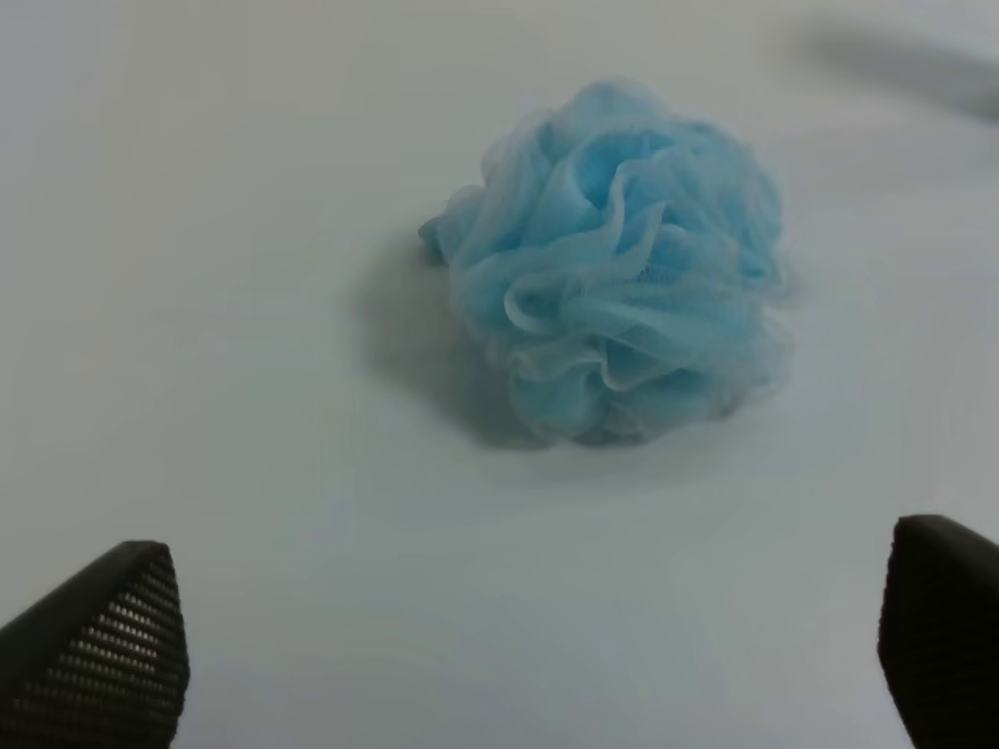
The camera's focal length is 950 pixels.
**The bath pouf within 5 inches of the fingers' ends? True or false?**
false

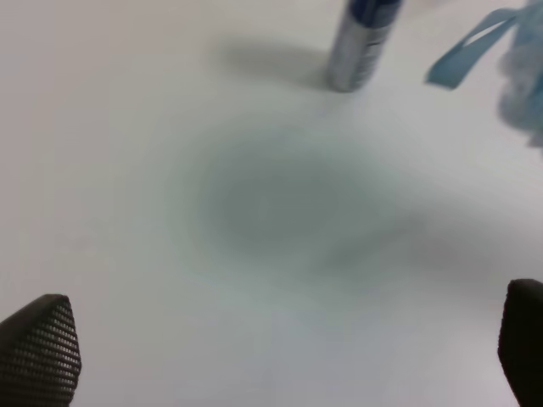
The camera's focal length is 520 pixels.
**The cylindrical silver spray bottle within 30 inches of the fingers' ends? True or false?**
true

